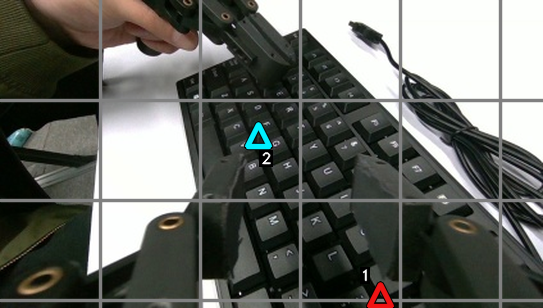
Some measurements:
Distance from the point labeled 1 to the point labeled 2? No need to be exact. 11 centimetres
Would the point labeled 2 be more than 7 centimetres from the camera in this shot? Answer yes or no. Yes
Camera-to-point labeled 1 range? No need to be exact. 11 centimetres
